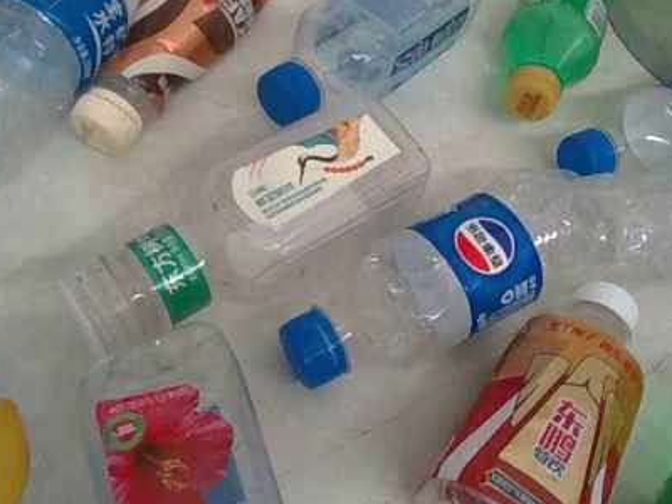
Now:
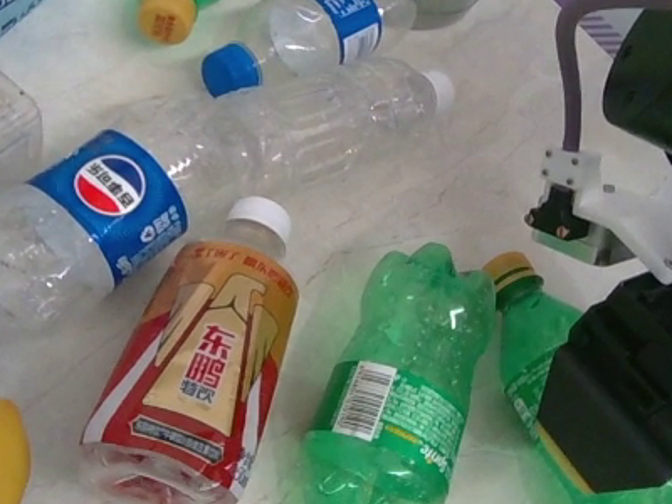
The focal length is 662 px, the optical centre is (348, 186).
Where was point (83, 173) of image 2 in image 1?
[462, 230]
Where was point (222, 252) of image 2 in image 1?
[579, 331]
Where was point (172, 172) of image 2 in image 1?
[538, 242]
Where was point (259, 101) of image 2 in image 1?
[625, 189]
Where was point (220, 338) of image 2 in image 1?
[574, 415]
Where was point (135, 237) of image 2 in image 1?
[496, 297]
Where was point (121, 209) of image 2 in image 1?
[491, 269]
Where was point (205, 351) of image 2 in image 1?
[558, 424]
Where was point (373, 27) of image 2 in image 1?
out of view
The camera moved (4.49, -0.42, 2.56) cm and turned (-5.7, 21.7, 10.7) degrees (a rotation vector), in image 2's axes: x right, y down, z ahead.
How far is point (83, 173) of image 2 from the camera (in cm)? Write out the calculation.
Same point in image 1: (462, 230)
Lens distortion: small
Without the rotation = (462, 230) rotated by (5.7, -21.7, -10.7) degrees = (209, 165)
Parallax in x = 209 - 83 = 126 px
Pixels from centre = 209 - 348 = -139 px
Depth = (focal length * move right - pixels from centre * move ahead) / parallax = (662 * 4.49 - (-139) * 2.56) / 126 = (2972.38 - (-355.84)) / 126 = 3328.22 / 126 = 26.4 cm
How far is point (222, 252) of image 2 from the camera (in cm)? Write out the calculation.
Same point in image 1: (579, 331)
Lens distortion: small
Without the rotation = (579, 331) rotated by (5.7, -21.7, -10.7) degrees = (334, 237)
Parallax in x = 334 - 222 = 112 px
Pixels from centre = 334 - 348 = -14 px
Depth = (focal length * move right - pixels from centre * move ahead) / parallax = (662 * 4.49 - (-14) * 2.56) / 112 = (2972.38 - (-35.84)) / 112 = 3008.22 / 112 = 26.9 cm
